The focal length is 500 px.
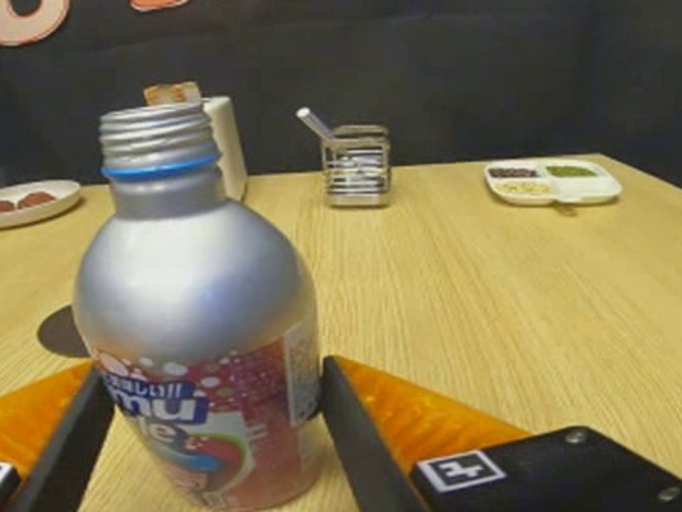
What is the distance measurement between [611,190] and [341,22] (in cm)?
50.9

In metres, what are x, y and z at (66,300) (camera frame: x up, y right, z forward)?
(-0.048, -0.225, 0.369)

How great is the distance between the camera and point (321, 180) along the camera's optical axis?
27.66 inches

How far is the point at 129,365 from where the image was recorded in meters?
0.109

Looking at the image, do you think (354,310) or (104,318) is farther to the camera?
(354,310)

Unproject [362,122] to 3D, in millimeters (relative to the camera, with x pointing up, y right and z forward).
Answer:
(249, 42, 799)

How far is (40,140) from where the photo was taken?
0.827m

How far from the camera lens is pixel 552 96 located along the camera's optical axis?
0.763m

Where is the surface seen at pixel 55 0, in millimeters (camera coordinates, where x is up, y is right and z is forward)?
(544, -504, 692)

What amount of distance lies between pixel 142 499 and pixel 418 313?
0.715 feet

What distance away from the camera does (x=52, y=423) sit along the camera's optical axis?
101 millimetres

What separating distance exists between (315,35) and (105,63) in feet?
1.262

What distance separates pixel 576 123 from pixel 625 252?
20.10 inches

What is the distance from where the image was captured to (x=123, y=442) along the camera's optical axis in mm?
210

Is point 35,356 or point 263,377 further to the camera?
point 35,356

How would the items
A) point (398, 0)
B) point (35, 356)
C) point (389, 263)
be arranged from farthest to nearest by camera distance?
point (398, 0)
point (389, 263)
point (35, 356)

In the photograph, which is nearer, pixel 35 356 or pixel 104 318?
pixel 104 318

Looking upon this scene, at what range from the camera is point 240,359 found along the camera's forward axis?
113mm

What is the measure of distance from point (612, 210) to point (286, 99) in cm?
55.4

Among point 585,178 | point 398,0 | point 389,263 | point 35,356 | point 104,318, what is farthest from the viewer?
point 398,0

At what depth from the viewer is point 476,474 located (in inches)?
3.43

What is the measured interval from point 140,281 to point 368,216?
43.5 cm

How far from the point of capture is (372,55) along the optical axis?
74.5cm
